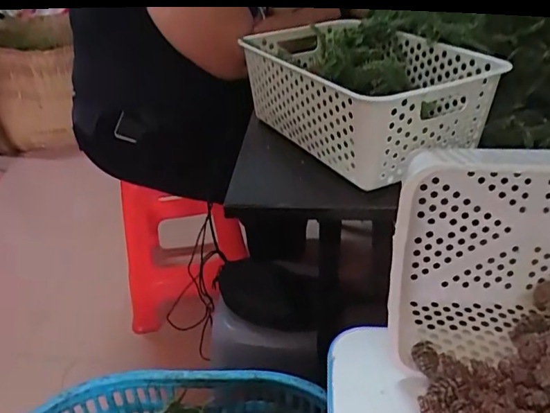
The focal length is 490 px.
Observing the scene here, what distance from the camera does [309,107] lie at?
0.563 metres

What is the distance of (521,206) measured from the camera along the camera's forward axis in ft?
1.640

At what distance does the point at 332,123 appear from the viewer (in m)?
0.539

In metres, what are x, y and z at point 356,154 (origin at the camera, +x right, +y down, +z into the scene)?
(0.086, -0.055, 0.523)

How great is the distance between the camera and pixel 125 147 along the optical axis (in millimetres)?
1076

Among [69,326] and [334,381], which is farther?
[69,326]

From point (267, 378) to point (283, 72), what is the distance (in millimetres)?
528

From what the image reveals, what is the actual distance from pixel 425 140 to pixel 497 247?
13.6 centimetres

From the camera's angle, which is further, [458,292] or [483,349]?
[458,292]

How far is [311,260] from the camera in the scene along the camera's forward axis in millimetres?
961

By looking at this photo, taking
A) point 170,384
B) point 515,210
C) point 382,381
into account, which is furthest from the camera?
point 170,384

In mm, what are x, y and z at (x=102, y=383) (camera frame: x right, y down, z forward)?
(-299, 306, 853)

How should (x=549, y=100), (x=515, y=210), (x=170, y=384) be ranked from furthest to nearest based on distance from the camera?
1. (x=170, y=384)
2. (x=549, y=100)
3. (x=515, y=210)

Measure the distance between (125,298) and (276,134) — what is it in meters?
0.973

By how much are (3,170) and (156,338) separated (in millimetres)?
1220

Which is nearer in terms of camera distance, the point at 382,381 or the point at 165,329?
the point at 382,381

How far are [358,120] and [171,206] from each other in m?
1.095

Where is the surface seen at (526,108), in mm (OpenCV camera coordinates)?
(313, -122, 615)

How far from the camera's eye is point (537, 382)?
42.9cm

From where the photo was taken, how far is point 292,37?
2.315 ft

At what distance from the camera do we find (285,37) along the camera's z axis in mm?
700

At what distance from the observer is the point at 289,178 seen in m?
0.573

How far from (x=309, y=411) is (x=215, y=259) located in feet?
1.204
